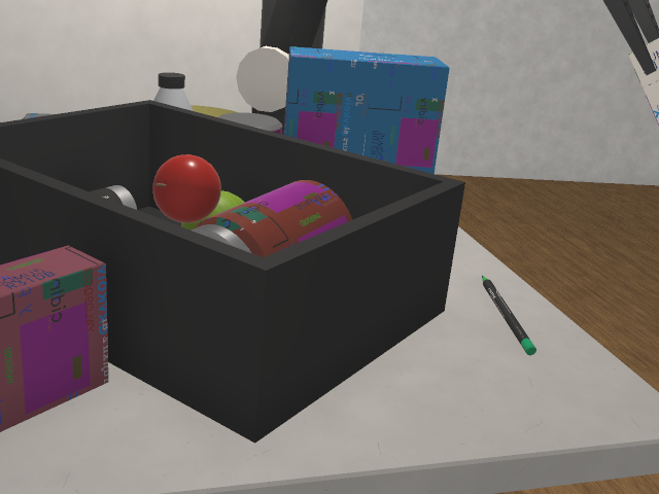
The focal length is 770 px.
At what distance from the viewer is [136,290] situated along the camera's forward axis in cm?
51.4

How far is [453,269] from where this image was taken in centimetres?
77.8

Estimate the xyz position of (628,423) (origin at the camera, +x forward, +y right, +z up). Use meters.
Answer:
(0.546, 0.210, -0.124)

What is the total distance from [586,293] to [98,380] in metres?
2.035

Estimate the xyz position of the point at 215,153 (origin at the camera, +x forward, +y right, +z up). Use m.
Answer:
(0.780, -0.116, 0.095)

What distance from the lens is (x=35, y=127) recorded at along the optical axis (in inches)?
27.90

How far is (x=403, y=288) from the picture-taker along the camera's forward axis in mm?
601

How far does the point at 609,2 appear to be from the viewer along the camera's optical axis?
76.9 centimetres

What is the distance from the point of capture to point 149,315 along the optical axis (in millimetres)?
513

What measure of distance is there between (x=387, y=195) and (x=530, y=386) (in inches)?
7.97

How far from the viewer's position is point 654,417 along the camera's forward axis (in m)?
0.557

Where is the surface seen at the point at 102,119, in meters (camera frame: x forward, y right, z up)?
(0.771, -0.231, 0.129)

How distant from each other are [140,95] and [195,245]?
2.520 ft

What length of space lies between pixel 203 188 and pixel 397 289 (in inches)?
7.40

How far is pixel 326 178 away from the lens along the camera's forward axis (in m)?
0.706

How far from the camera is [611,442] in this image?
523 millimetres

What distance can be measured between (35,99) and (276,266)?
2.714ft
